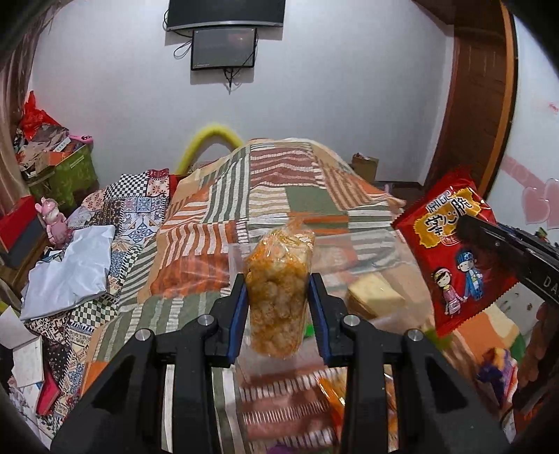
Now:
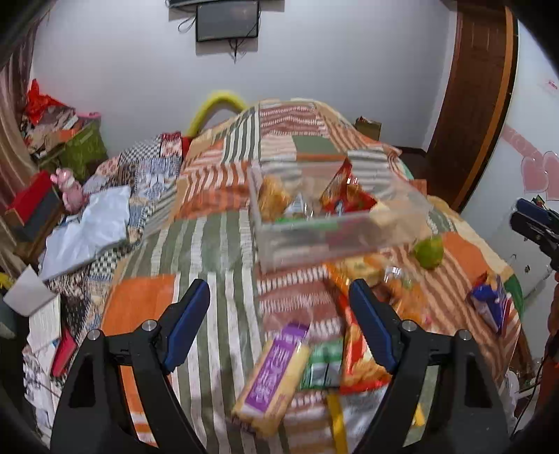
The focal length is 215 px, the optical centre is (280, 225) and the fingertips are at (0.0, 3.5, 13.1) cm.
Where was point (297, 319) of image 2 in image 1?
[285, 431]
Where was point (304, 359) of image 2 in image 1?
out of view
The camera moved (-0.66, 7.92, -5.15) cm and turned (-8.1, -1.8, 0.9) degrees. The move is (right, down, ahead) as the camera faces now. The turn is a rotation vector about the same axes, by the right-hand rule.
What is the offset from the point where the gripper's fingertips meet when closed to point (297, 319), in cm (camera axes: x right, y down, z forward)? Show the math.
Match in image 1: (285, 431)
Lens distortion: too large to triangulate
Depth by eye ≈ 21.7 cm
Right of the camera ≈ 1.8 cm
Down from the camera ≈ 10.2 cm
Offset = (right, down, depth) − fingertips = (1.8, 10.2, 21.7) − (0.0, 3.5, 13.1) = (1.8, 6.7, 8.6) cm
Between the fingers? no
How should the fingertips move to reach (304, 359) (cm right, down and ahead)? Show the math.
Match in image 1: out of view, so can't triangulate
Depth by eye ≈ 15.9 cm
Right of the camera ≈ 2.0 cm
Down from the camera ≈ 11.5 cm
Offset = (right, down, depth) − fingertips = (2.0, 11.5, 15.9) − (0.0, 3.5, 13.1) = (2.0, 8.0, 2.8) cm
Between the fingers? no
